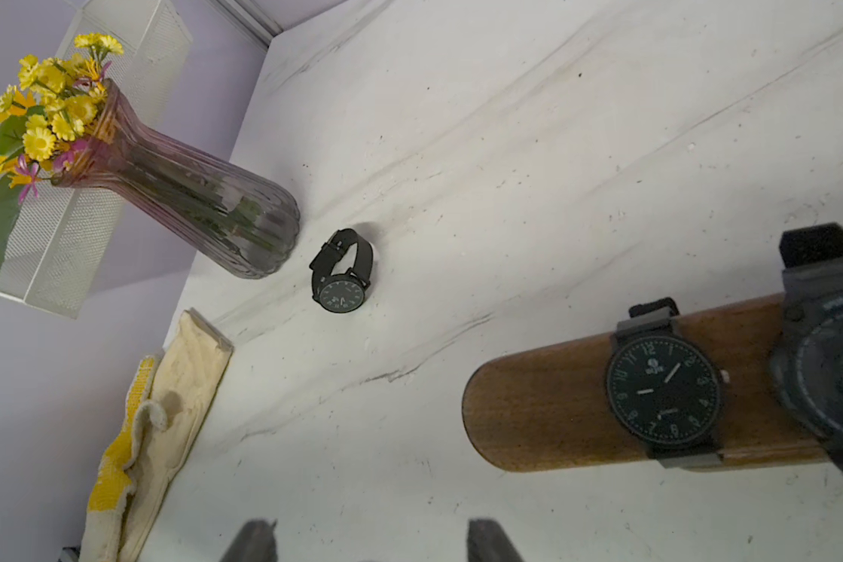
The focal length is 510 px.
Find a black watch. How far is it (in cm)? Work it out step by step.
Location: (342, 289)
Edge pixels: (334, 312), (346, 228)
Apparent span = sqrt((346 - 334)^2 + (312 - 228)^2) = 85 px
Real span: about 7.2 cm
Distance = focal length * real span / apparent span = 510 * 7.2 / 85 = 43.2 cm
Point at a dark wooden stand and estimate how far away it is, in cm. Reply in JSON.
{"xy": [538, 417], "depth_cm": 22.7}
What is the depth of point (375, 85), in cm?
55.1
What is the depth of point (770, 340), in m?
0.180
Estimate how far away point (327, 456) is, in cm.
40.5
